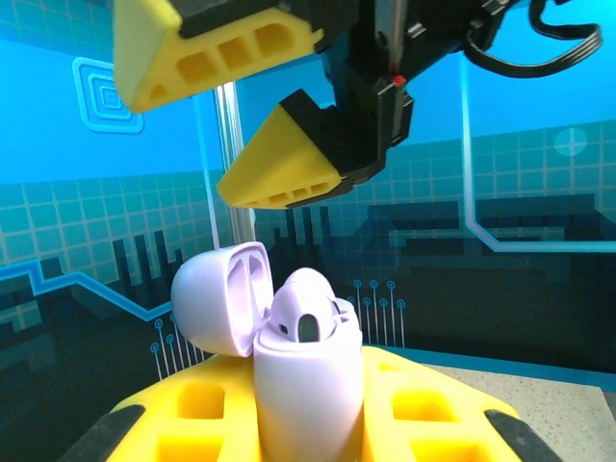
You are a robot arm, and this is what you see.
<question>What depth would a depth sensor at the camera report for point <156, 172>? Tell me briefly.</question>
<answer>Point <156, 172> lies at roughly 70.6 cm from the camera.</answer>
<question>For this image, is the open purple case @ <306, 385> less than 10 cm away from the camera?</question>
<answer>yes</answer>
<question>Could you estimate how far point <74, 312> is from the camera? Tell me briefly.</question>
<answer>Looking through the camera, point <74, 312> is about 56.6 cm away.</answer>
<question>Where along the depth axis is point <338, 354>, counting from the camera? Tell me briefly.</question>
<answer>Point <338, 354> sits 6.2 cm from the camera.</answer>
